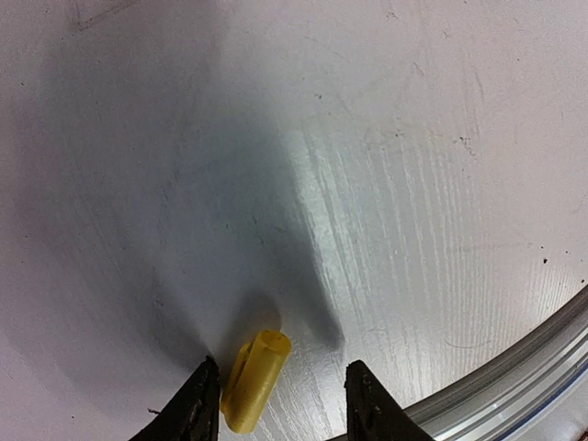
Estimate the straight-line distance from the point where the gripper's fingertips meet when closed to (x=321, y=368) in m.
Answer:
0.01

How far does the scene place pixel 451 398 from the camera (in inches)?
4.85

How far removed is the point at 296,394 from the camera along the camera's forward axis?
4.11 inches

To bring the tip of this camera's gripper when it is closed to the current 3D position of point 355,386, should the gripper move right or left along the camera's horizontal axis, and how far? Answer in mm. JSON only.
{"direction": "right", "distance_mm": 21}

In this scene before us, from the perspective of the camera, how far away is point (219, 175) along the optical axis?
0.08 metres

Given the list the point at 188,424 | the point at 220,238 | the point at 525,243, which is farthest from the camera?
the point at 525,243

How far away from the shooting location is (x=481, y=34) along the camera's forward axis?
0.248ft

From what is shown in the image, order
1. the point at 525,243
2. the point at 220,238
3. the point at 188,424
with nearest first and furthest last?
the point at 188,424 < the point at 220,238 < the point at 525,243

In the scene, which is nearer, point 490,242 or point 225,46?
point 225,46

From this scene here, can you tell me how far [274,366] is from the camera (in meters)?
0.08

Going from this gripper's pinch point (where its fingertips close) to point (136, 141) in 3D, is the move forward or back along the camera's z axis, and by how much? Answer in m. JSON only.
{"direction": "back", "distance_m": 0.023}

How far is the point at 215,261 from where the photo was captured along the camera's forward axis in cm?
8.3

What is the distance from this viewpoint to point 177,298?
8.5 centimetres

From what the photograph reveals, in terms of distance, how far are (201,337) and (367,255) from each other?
5.7cm

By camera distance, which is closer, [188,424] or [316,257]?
[188,424]

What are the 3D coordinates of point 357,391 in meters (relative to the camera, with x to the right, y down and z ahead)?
(0.021, 0.051, 0.080)

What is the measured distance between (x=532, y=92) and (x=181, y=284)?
0.450 feet

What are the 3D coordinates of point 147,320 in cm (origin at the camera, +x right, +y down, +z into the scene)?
(-4.2, 3.2, 8.5)

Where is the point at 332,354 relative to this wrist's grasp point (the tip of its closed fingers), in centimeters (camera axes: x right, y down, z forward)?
(1.6, -0.4, 0.7)

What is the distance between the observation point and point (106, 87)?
0.214 feet

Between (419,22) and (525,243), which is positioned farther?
(525,243)

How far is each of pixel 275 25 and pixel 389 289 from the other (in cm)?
8.5

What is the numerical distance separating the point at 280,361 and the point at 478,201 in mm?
82

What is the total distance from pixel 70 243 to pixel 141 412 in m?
0.07

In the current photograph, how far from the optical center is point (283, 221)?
8.3 centimetres

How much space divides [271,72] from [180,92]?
0.075ft

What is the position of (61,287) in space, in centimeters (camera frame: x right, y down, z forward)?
(-6.9, 2.2, 7.8)
